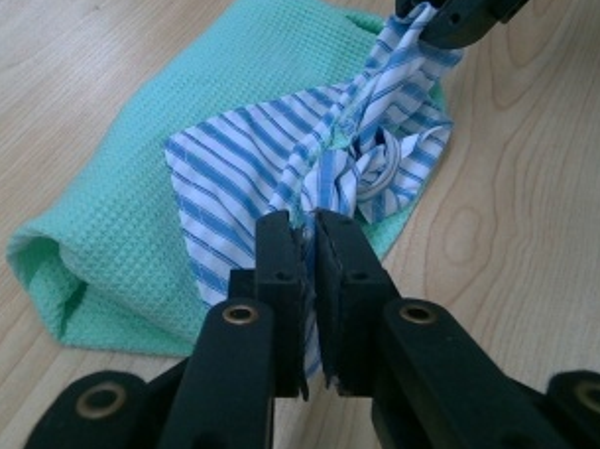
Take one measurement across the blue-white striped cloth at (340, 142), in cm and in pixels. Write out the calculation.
Actual size ~ 9.9 cm
Edges: (183, 229), (428, 95)
Size in the image = sqrt((428 - 183)**2 + (229 - 95)**2) = 279 px
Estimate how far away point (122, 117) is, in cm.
16.1
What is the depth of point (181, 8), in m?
0.23
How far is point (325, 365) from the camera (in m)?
0.08
